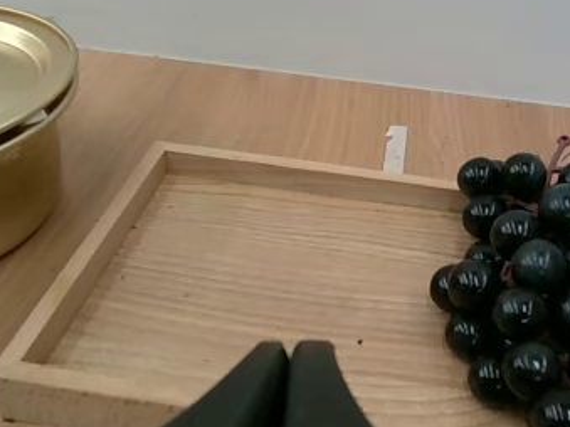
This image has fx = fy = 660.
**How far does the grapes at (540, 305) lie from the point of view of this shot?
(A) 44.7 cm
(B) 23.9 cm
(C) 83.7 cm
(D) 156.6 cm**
B

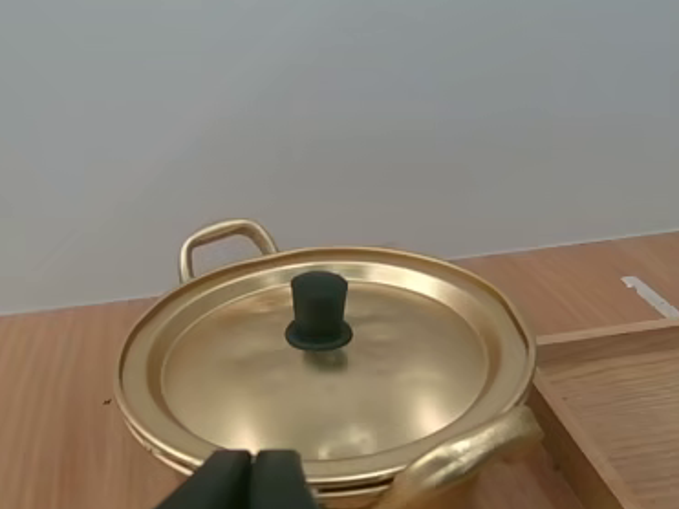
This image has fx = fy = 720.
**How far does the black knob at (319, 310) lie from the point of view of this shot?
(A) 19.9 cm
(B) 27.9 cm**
B

